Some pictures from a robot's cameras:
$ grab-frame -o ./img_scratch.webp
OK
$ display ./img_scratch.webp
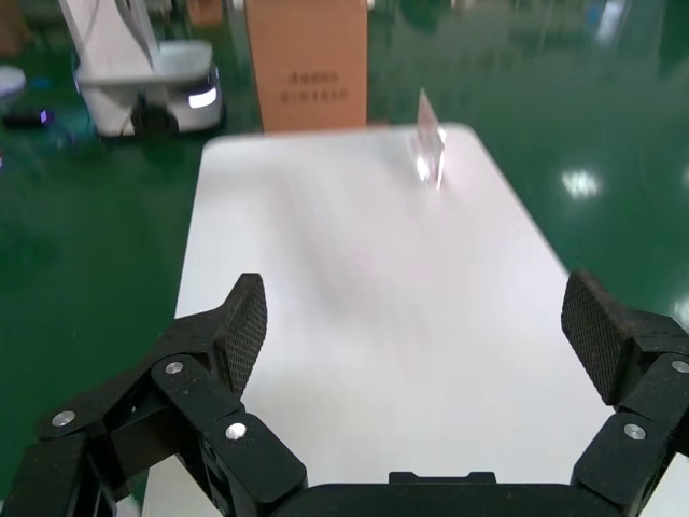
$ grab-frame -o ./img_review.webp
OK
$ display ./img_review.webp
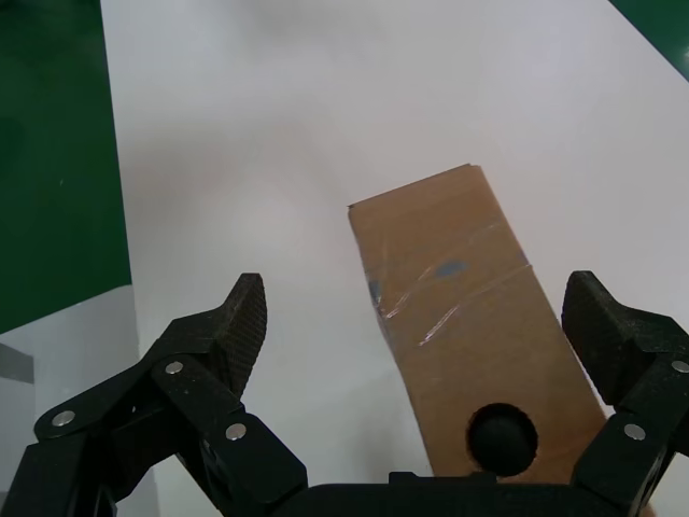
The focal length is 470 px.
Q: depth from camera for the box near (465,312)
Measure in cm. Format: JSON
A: {"answer_cm": 15.0}
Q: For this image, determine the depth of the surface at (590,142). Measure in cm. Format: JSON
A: {"answer_cm": 44.3}
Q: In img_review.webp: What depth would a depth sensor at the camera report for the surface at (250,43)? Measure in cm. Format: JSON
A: {"answer_cm": 58.1}
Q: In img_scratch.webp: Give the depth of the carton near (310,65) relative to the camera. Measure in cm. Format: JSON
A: {"answer_cm": 140.1}
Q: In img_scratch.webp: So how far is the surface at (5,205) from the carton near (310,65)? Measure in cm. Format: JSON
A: {"answer_cm": 134.6}
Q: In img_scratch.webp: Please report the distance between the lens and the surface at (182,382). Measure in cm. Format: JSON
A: {"answer_cm": 9.8}
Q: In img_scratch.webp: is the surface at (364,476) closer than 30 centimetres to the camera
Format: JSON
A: {"answer": false}
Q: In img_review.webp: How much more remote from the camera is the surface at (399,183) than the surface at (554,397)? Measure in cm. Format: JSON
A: {"answer_cm": 33.1}
